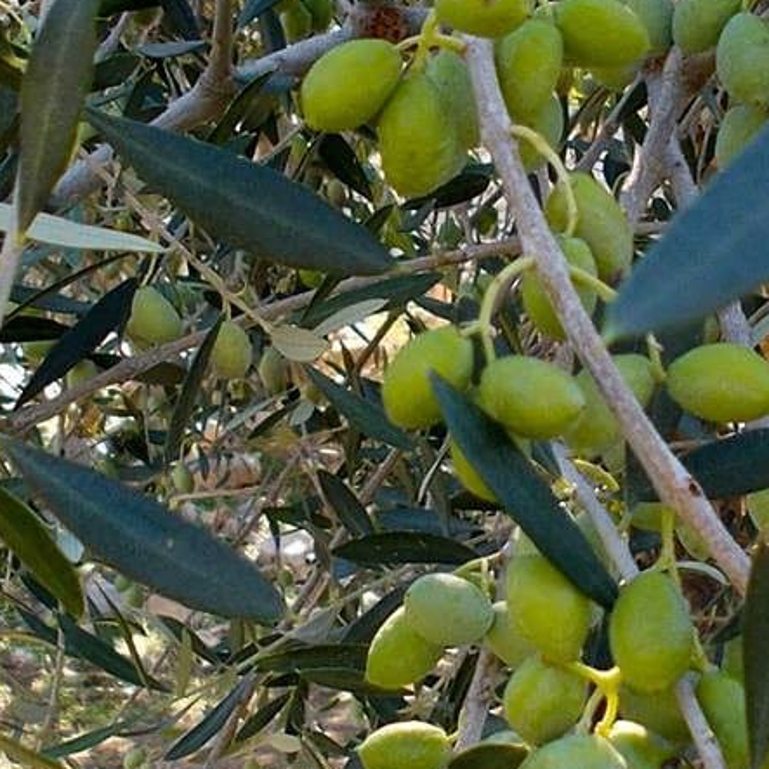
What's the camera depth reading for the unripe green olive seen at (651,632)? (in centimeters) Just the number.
41.2
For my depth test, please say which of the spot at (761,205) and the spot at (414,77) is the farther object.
spot at (414,77)
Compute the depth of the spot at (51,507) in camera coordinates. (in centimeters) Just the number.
46.0
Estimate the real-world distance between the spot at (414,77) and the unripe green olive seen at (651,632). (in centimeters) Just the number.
12.1
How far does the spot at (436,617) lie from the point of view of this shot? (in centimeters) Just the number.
46.9
